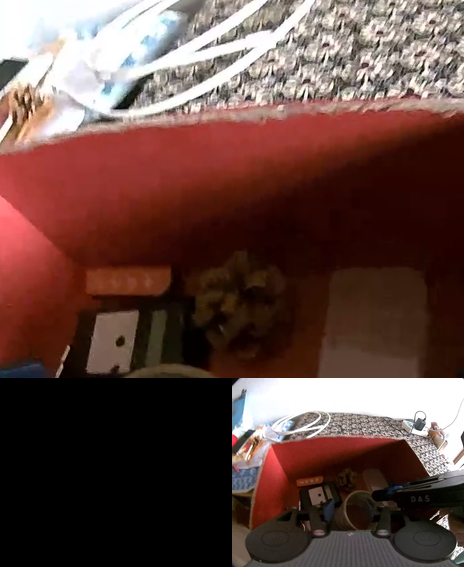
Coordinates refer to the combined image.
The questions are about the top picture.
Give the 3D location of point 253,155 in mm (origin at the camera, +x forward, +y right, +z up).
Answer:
(199, 9, 13)

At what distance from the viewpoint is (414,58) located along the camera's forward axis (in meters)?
0.36

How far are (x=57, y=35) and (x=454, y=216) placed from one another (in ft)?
2.26

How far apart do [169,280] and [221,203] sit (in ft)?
0.25

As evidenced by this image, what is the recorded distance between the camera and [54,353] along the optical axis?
28.6cm

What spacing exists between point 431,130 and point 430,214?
5.1 cm

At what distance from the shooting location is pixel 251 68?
41.9 cm

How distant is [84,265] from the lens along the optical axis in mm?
311

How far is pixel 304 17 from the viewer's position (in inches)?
17.58

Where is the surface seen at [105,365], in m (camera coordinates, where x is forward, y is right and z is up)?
(0.257, -0.072, -0.097)

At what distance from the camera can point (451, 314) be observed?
220 mm

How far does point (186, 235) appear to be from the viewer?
25.7 centimetres

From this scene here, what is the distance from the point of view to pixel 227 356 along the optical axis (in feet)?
0.82

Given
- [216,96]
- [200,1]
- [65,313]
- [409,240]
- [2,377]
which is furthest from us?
[200,1]

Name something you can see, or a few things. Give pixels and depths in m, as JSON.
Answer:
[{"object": "red box", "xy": [21, 246], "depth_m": 0.282}]

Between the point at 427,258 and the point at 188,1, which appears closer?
the point at 427,258

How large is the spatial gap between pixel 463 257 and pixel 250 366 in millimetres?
121

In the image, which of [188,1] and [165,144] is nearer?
[165,144]
